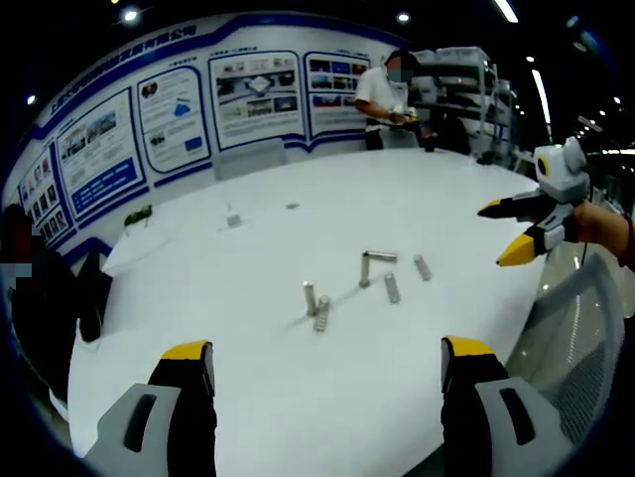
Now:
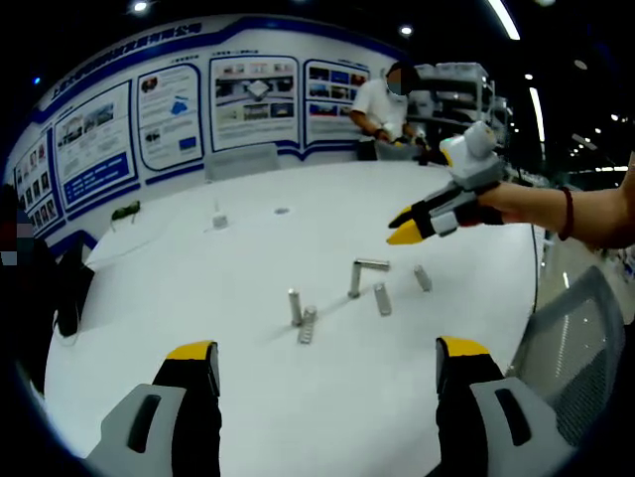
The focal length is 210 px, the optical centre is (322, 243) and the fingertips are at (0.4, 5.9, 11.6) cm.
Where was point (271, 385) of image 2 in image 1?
[288, 372]
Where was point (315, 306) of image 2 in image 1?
[328, 296]
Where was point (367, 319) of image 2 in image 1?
[378, 307]
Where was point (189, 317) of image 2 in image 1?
[207, 315]
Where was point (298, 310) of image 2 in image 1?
[312, 301]
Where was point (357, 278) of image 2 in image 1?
[367, 269]
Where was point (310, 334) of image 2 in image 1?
[325, 323]
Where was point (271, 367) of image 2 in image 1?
[288, 355]
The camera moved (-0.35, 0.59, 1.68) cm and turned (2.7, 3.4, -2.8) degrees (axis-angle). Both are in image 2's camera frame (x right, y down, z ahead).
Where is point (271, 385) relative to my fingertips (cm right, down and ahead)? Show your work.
In image 1: (288, 372)
Lens distortion: too large to triangulate
Depth: about 18.1 cm
Right of the camera: about -5.4 cm
Down from the camera: about 14.9 cm
Offset = (right, down, depth) - fingertips = (-5.4, 14.9, 18.1) - (0.4, 5.9, 11.6) = (-5.8, 9.0, 6.5) cm
Between the fingers? no
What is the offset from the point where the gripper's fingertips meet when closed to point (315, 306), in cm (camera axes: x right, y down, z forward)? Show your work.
In image 1: (328, 296)
Lens distortion: small
With the camera's turn undone = (328, 296) rotated by (-2.7, -3.4, 2.8) degrees = (313, 307)
Parallax in x = 313 - 315 = -2 px, too small to triangulate
Depth: about 28.1 cm
Right of the camera: about -1.1 cm
Down from the camera: about 8.7 cm
Offset = (right, down, depth) - fingertips = (-1.1, 8.7, 28.1) - (0.4, 5.9, 11.6) = (-1.5, 2.8, 16.5) cm
Between the fingers? no
